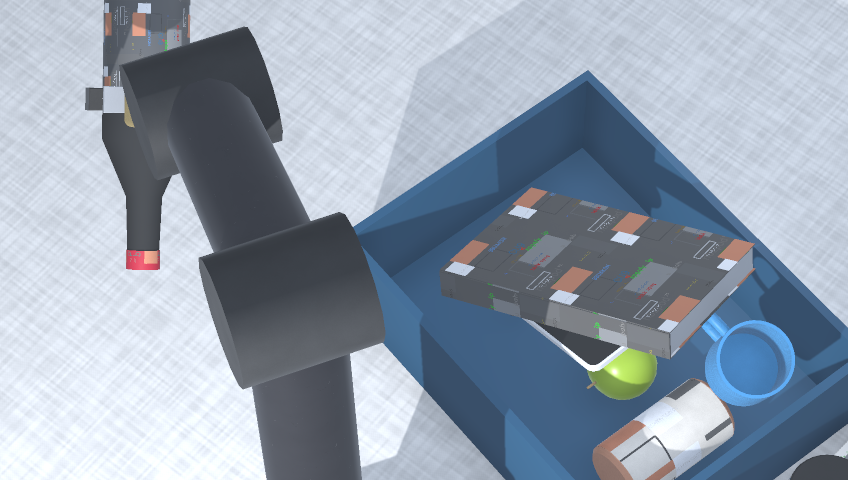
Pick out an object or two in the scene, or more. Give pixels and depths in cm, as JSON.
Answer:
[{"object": "can", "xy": [667, 436], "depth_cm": 243.3}, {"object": "book", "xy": [599, 272], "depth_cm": 240.8}]

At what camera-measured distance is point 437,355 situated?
2.448 m

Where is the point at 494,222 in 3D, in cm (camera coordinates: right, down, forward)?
(6.6, -1.6, 249.7)

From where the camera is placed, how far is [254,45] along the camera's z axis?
6.781ft

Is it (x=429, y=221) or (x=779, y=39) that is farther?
(x=779, y=39)

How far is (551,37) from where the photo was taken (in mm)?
2750

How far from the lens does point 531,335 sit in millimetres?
2564

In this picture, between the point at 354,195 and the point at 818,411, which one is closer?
the point at 818,411

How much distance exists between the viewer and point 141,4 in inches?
91.91

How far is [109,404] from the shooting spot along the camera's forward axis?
2534 mm

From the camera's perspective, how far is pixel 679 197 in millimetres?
2551

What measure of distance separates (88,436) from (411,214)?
368mm

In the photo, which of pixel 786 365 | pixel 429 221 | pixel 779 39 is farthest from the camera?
pixel 779 39

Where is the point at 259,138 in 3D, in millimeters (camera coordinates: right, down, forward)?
(-121, -75, 1979)

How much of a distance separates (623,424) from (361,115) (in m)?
0.433

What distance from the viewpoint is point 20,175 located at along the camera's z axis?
2670mm

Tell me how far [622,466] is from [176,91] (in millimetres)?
611

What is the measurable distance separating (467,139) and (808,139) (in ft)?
1.117
